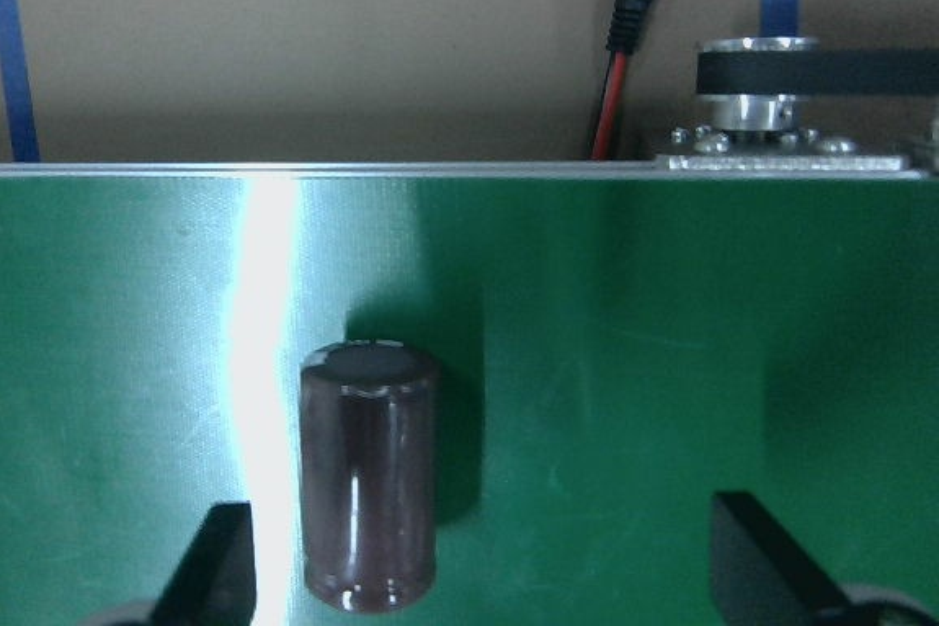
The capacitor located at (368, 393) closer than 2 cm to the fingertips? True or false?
False.
